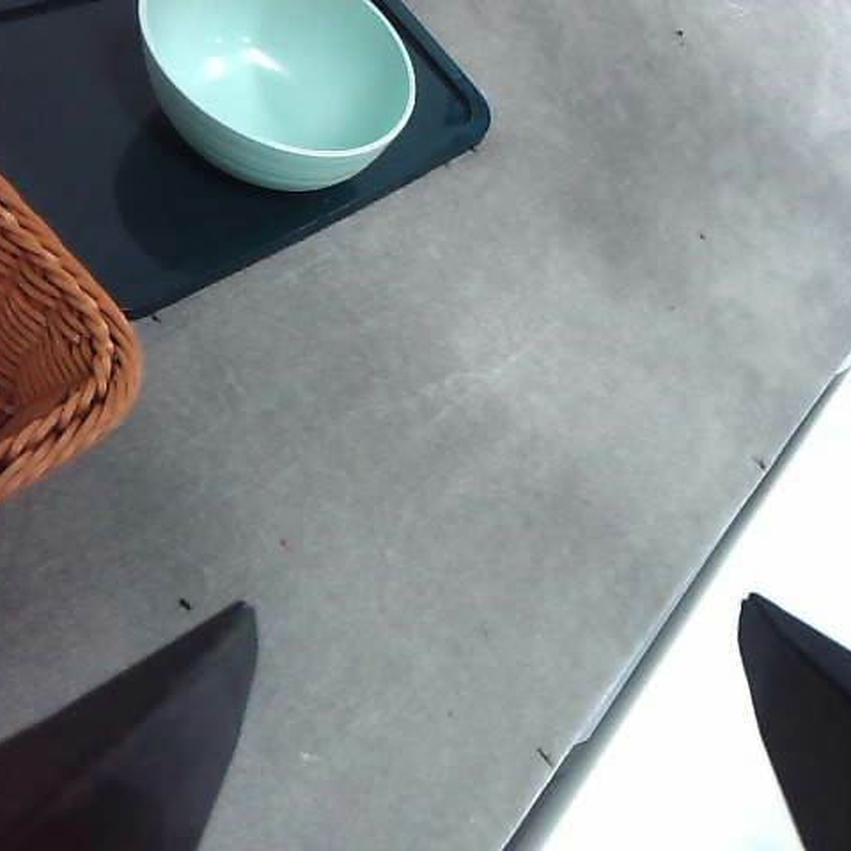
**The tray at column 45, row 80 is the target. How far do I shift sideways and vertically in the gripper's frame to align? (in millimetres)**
205 mm left and 90 mm up

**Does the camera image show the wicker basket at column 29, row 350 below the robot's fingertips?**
no

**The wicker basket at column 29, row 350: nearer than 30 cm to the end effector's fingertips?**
yes

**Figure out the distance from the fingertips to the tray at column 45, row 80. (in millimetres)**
365 mm

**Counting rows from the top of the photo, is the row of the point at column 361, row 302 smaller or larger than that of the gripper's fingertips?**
smaller

